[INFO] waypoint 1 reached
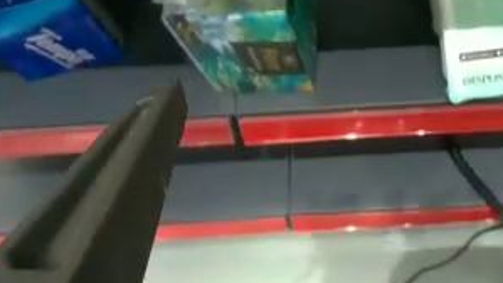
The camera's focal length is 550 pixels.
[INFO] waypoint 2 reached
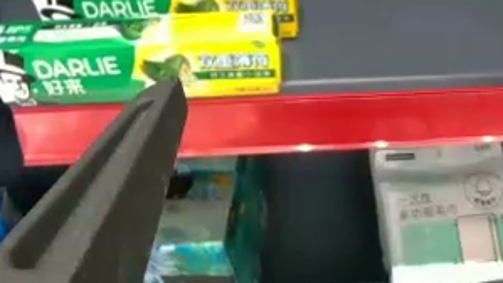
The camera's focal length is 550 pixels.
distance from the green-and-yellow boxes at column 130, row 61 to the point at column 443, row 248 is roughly 44.2 centimeters
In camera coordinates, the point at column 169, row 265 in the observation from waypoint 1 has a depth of 123.5 centimeters.
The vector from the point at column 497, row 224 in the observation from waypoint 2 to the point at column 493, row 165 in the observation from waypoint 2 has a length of 7.8 centimeters.
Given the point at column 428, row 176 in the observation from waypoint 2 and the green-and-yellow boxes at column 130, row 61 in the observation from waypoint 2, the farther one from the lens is the point at column 428, row 176 in the observation from waypoint 2.
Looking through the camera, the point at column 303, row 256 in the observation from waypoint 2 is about 74.8 centimeters away.
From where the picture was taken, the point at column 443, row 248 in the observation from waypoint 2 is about 63.6 centimeters away.
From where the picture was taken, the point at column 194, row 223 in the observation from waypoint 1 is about 111.3 centimeters away.
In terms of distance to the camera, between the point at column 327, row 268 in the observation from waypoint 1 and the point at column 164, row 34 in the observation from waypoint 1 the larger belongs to the point at column 327, row 268 in the observation from waypoint 1.
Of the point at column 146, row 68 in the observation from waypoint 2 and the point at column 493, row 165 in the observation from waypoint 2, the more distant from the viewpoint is the point at column 493, row 165 in the observation from waypoint 2.
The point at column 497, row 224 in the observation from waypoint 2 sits 63.8 centimeters from the camera.
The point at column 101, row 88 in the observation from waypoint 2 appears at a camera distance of 38.3 centimeters.
